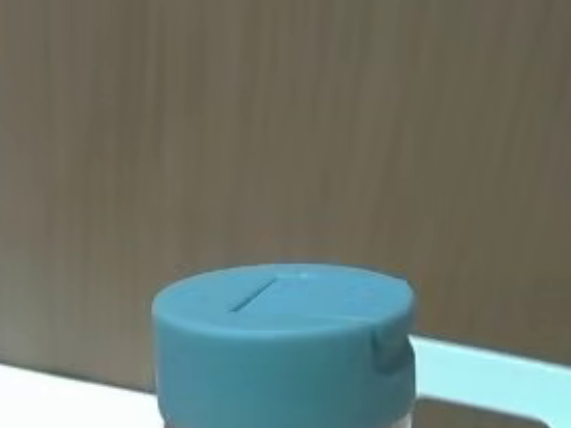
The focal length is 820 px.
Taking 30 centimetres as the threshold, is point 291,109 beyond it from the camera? Yes
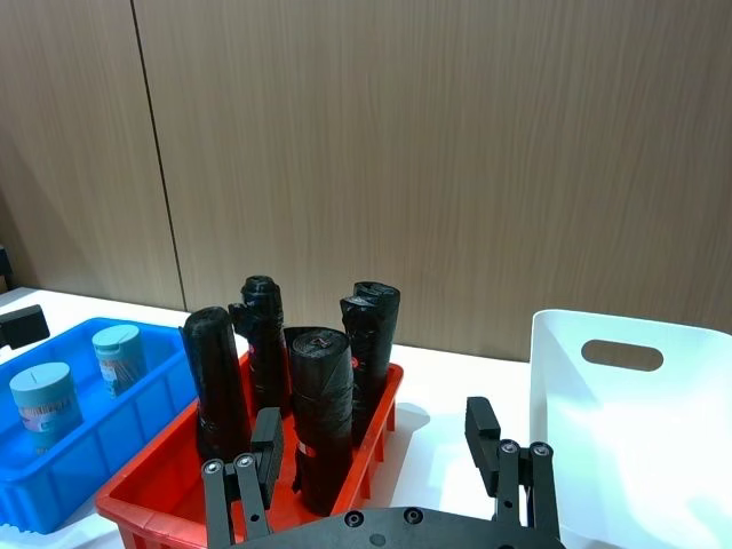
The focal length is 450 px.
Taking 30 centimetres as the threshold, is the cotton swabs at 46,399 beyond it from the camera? Yes
